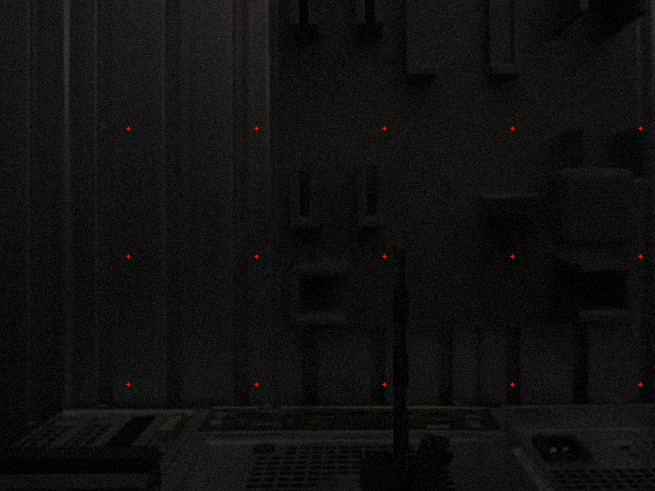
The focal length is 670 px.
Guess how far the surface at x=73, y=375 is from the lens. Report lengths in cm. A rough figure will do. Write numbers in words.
Forty centimetres
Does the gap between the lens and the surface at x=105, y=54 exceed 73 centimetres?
No
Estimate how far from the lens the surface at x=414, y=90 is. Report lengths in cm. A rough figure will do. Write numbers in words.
Thirty-eight centimetres
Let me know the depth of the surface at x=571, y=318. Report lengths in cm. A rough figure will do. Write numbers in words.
Thirty-six centimetres
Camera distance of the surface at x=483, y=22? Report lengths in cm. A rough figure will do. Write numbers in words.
Thirty-seven centimetres
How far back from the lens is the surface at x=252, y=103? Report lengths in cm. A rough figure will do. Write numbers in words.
Thirty-eight centimetres
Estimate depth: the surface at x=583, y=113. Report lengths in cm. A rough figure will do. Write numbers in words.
Thirty-seven centimetres
